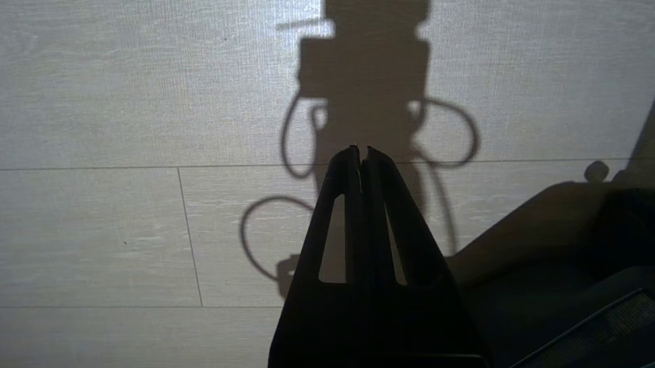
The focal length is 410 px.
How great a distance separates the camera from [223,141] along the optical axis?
1.475 feet

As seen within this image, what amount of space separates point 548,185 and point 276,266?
1.101ft

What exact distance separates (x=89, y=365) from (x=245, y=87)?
0.48 metres

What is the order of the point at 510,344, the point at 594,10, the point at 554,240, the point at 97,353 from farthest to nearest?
1. the point at 97,353
2. the point at 554,240
3. the point at 594,10
4. the point at 510,344

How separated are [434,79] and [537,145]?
139 mm

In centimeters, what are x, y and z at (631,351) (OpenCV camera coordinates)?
(19.7, 10.9, 26.5)

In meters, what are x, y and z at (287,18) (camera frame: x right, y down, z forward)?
(-0.039, -0.163, 0.400)

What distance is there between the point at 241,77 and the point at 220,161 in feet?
0.32

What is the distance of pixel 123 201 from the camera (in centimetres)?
48.1

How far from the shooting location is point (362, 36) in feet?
1.33

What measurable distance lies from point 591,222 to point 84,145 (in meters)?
0.59

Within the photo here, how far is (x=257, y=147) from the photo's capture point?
1.482 ft

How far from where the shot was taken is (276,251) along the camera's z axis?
505mm

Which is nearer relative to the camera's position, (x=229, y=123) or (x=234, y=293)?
(x=229, y=123)

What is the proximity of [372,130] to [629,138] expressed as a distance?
280 millimetres

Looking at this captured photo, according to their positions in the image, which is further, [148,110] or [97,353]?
[97,353]

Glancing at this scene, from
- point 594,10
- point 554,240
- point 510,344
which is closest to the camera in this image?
point 510,344

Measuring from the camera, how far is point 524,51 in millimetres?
409

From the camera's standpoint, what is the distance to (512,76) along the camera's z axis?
0.42 m

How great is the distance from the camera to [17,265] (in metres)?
0.52

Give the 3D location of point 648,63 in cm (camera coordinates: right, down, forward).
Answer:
(32.5, -12.3, 41.2)

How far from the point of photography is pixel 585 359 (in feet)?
0.93

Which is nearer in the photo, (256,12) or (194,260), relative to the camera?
(256,12)
